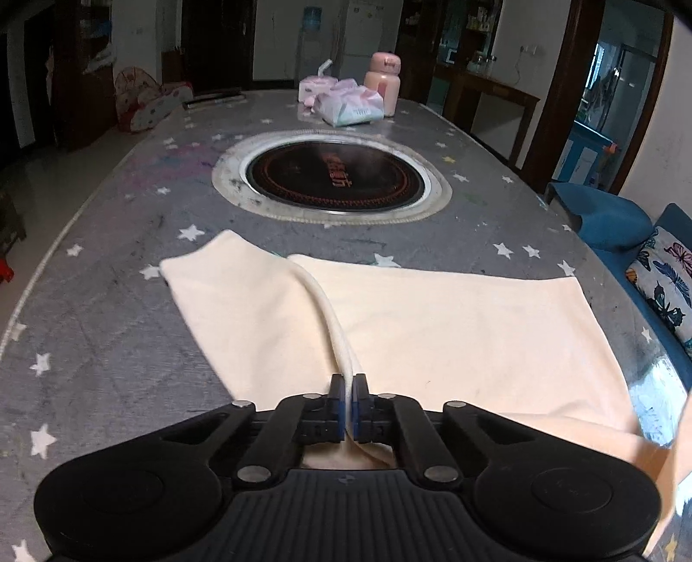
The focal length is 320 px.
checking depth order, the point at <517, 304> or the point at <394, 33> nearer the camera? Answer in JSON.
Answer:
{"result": "point at <517, 304>"}
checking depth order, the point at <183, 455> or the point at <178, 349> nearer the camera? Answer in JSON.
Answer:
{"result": "point at <183, 455>"}
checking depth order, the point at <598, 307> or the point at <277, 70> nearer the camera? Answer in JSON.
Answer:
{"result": "point at <598, 307>"}
